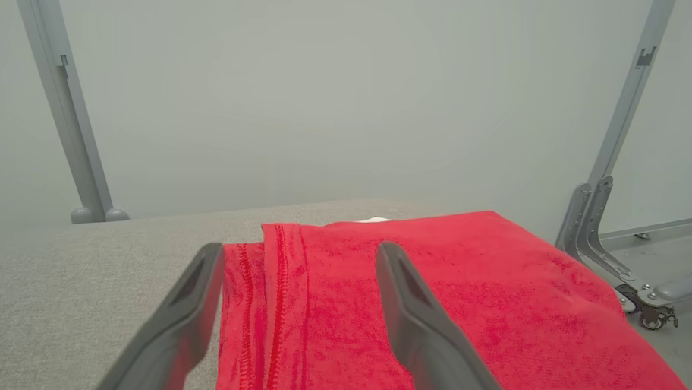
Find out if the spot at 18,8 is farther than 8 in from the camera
yes
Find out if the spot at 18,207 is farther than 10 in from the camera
yes
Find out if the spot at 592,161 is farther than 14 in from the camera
yes
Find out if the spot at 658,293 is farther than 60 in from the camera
no
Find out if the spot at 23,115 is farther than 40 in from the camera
no
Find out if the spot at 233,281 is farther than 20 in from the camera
no
